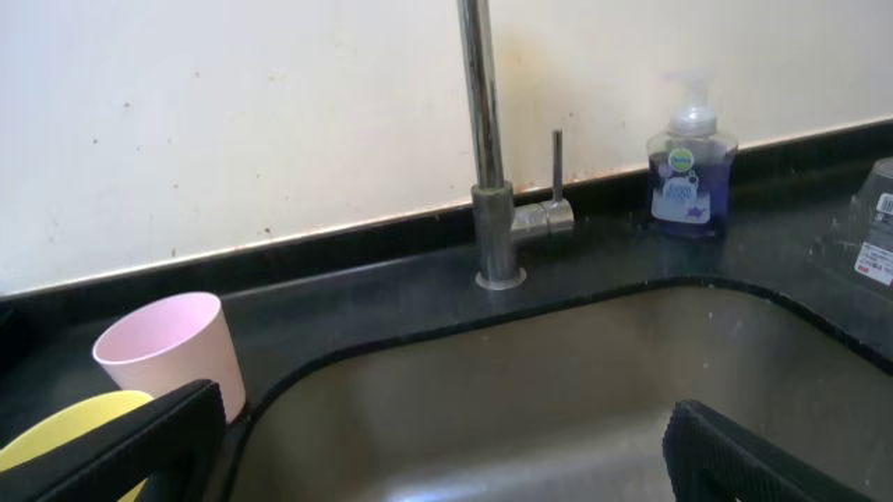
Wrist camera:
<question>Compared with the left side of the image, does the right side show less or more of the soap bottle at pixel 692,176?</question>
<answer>More</answer>
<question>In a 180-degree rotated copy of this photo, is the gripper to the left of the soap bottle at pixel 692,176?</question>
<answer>No</answer>
